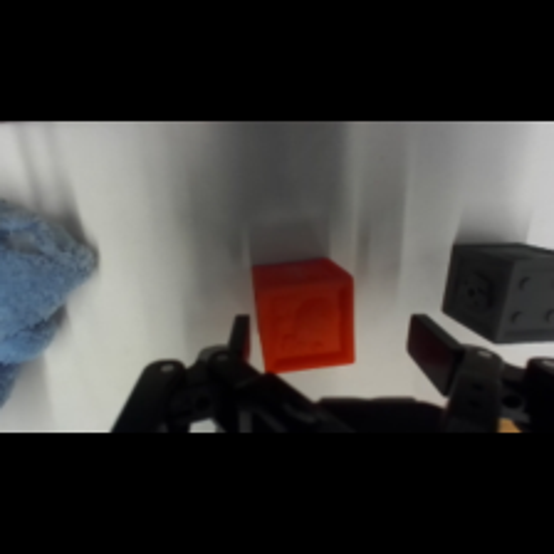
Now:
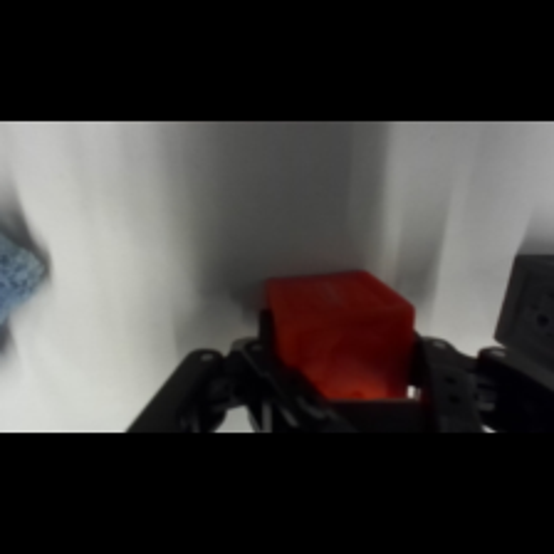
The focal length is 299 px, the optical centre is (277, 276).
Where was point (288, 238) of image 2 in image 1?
[277, 234]
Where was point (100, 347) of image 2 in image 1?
[134, 321]
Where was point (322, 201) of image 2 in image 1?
[302, 206]
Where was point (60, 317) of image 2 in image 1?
[105, 298]
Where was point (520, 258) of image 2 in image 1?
[456, 247]
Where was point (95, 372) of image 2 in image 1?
[130, 341]
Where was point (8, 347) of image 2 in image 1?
[65, 324]
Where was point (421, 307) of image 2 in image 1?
[382, 286]
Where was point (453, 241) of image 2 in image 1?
[404, 234]
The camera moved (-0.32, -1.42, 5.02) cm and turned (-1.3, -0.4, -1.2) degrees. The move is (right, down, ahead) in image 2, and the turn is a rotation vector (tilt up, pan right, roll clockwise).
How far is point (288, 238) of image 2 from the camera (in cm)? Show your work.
Same point in image 1: (277, 234)
Lens distortion: small
Without the rotation = (277, 234) rotated by (1.3, 0.4, 1.2) degrees = (280, 227)
Disparity in y = 227 - 238 = -11 px
Pixels from centre = 227 - 276 = -49 px
Depth = (focal length * move down - pixels from centre * move ahead) / disparity = (299 * (-1.42) - (-49) * 5.02) / (-11) = (-424.58 - (-245.98)) / (-11) = -178.6 / (-11) = 16.2 cm
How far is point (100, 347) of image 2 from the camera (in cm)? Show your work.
Same point in image 1: (134, 321)
Lens distortion: small
Without the rotation = (134, 321) rotated by (1.3, 0.4, 1.2) degrees = (136, 311)
Disparity in x = 136 - 100 = 36 px
Pixels from centre = 136 - 277 = -141 px
Depth = (focal length * move right - pixels from centre * move ahead) / disparity = (299 * (-0.32) - (-141) * 5.02) / 36 = (-95.68 - (-707.82)) / 36 = 612.14 / 36 = 17.0 cm
